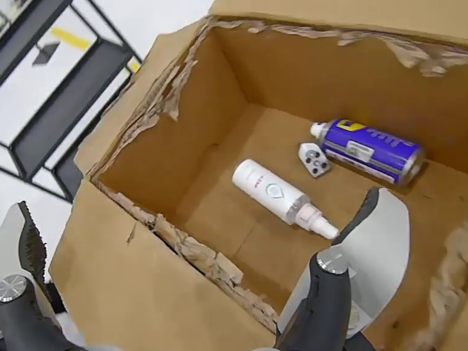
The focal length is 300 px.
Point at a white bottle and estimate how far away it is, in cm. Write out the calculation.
Location: (286, 201)
Edges: (277, 215), (295, 188)
Size in pixels = sqrt((295 - 277)^2 + (215 - 188)^2) = 32 px
True size: about 3.7 cm
Distance from the camera = focal length * true size / size in pixels = 300 * 3.7 / 32 = 34.7 cm
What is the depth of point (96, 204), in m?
0.30
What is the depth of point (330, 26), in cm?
24.3
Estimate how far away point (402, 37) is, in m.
0.21
